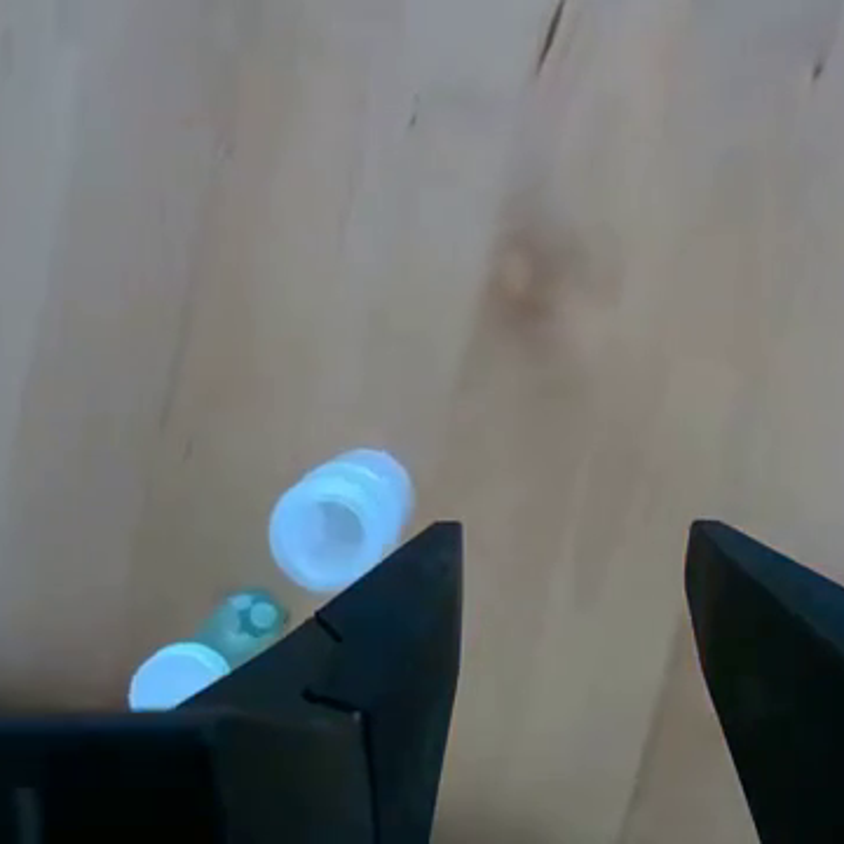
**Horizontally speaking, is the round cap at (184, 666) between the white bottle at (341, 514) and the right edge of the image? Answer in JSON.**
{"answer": "no"}

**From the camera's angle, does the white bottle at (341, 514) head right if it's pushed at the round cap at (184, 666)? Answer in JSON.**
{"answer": "no"}

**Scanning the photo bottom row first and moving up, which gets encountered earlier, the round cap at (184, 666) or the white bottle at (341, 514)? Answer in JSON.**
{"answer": "the round cap"}

